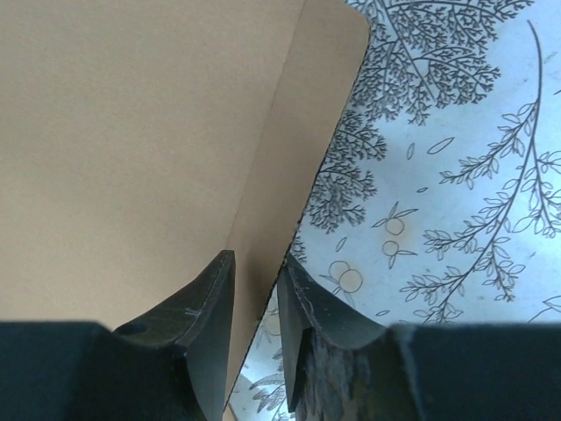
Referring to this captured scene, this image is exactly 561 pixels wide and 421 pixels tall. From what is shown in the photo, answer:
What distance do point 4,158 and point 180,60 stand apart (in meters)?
0.18

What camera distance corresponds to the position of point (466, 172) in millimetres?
131

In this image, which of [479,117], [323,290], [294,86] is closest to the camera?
[323,290]

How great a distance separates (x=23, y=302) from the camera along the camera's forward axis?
11.57 inches

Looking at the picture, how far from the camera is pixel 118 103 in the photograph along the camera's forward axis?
19.4 cm

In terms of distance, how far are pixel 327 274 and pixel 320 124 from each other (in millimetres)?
63

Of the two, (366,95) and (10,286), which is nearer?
(366,95)

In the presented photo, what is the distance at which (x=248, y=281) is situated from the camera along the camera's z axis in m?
0.17

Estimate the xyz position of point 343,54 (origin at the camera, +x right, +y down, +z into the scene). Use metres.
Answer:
(0.022, -0.055, 0.135)

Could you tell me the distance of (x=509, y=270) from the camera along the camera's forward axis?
0.13 m

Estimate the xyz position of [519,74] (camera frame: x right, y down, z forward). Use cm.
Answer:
(7.2, -4.1, 11.9)

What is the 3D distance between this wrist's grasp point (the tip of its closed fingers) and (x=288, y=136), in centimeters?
5.1

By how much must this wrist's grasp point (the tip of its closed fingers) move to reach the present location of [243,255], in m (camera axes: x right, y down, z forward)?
(-0.007, 0.001, 0.023)

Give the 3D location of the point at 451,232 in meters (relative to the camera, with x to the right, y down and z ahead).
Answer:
(0.060, 0.008, 0.138)

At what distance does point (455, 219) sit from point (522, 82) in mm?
47

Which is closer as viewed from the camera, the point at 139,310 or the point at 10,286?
the point at 139,310

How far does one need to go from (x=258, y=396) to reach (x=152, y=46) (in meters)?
0.18

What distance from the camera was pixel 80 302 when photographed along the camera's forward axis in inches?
10.00

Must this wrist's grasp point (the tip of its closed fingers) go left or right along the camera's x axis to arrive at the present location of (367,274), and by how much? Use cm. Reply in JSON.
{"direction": "right", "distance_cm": 4.5}

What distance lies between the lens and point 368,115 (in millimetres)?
141

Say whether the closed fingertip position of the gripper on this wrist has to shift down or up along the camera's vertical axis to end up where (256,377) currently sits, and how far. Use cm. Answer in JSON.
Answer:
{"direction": "down", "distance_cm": 6.7}

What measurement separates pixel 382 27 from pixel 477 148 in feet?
0.17

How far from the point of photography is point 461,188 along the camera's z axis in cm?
13.3

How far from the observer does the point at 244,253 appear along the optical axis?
6.74 inches

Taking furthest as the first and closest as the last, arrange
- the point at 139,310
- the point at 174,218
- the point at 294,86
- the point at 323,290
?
the point at 139,310 > the point at 174,218 > the point at 294,86 > the point at 323,290

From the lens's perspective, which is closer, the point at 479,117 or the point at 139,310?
the point at 479,117

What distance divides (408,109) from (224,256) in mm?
84
